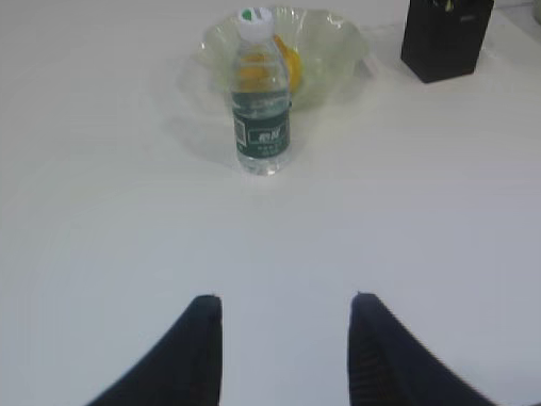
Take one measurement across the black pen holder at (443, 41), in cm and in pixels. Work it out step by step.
True size: about 9.6 cm
Edge pixels: (406, 27), (483, 40)
Apparent size = sqrt((483 - 406)^2 + (40 - 27)^2) = 78 px
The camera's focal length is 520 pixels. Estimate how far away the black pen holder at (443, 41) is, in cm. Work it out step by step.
Depth = focal length * true size / apparent size = 520 * 9.6 / 78 = 64.0 cm
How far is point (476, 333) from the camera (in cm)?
42.9
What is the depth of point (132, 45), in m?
0.768
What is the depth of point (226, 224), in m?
0.519
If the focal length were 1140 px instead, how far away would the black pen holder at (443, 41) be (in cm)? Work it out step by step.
Depth = focal length * true size / apparent size = 1140 * 9.6 / 78 = 140.3 cm
